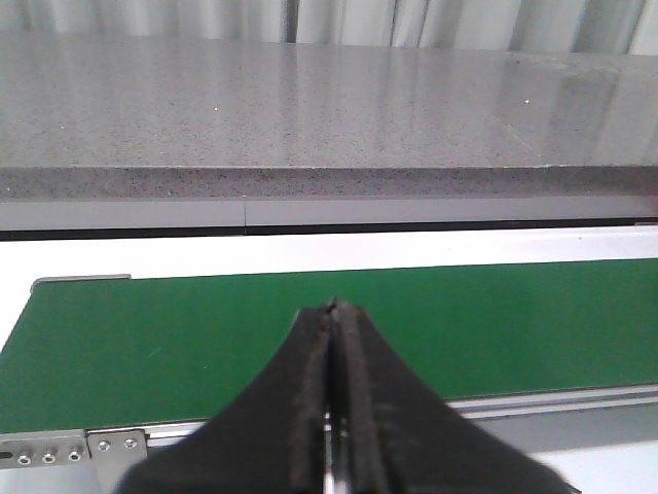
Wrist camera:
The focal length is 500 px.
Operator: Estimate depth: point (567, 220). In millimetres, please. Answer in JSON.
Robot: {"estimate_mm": 697}
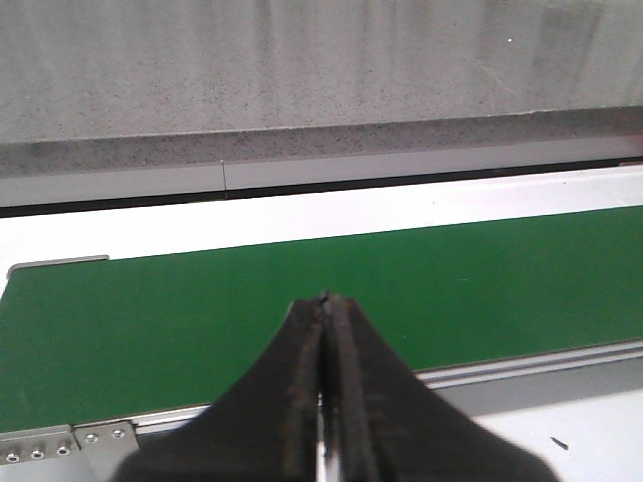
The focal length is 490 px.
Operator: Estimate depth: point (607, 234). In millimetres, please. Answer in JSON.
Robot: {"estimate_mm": 457}
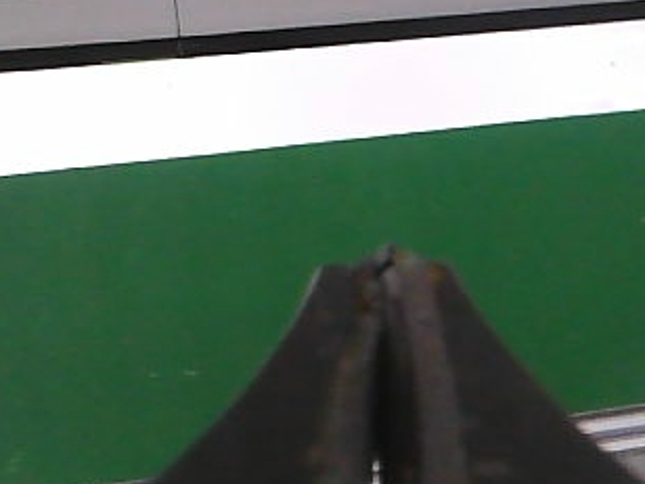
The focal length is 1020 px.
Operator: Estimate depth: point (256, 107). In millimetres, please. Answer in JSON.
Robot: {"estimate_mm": 566}
